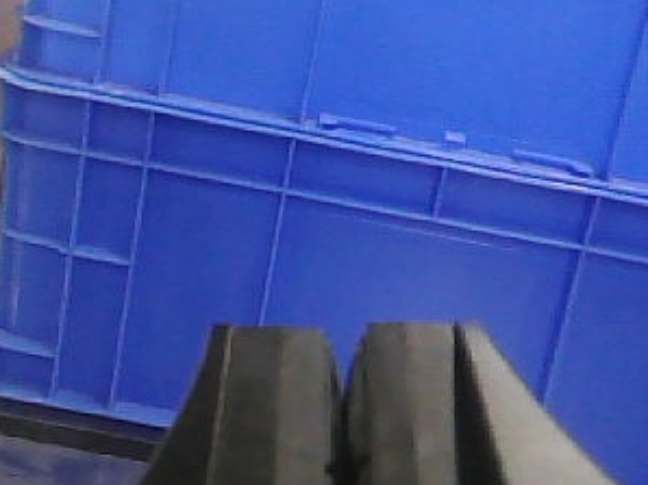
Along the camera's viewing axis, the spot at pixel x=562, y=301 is 51.2 centimetres out.
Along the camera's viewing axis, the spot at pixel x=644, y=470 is 54.1 centimetres out.
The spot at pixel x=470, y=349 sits 10.8 centimetres from the camera.
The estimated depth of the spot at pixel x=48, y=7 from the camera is 47.7 centimetres.
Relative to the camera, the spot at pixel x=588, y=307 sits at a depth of 51.2 centimetres.
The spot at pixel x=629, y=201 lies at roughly 48.3 centimetres from the camera.
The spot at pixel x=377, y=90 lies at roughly 48.1 centimetres from the camera.
